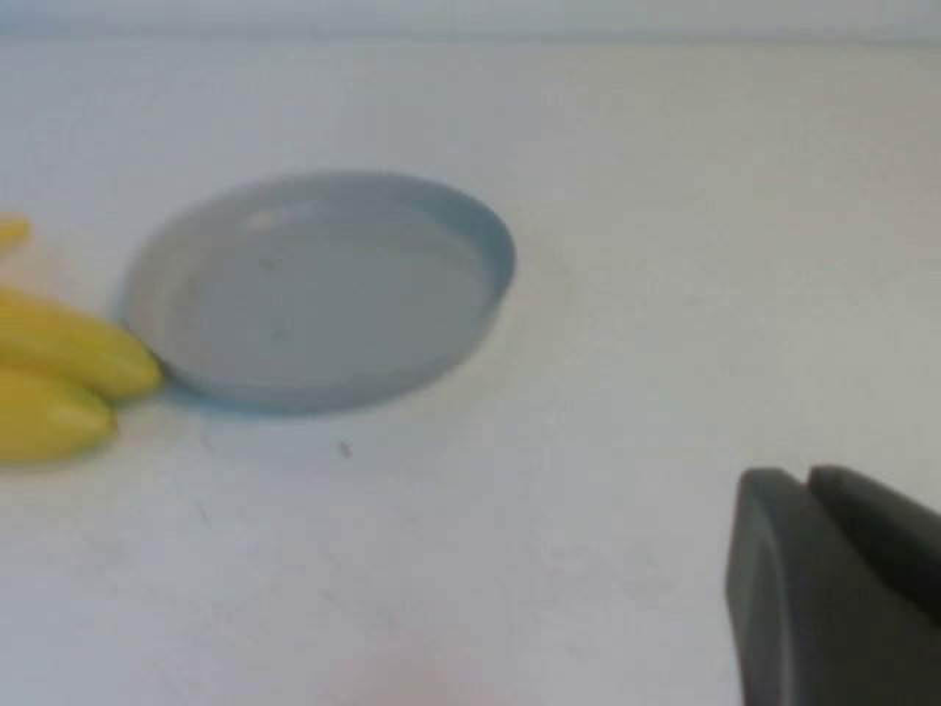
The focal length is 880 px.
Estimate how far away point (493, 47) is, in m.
0.74
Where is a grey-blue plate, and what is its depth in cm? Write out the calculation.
Pixel: (316, 287)
Edges: (120, 310), (511, 275)
Size in the image = sqrt((511 - 120)^2 + (310 - 275)^2) = 393 px
Real size: about 19.2 cm
Depth = focal length * real size / size in the image = 880 * 19.2 / 393 = 43.0 cm
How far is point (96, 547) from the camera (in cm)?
34.3
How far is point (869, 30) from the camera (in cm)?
74.0
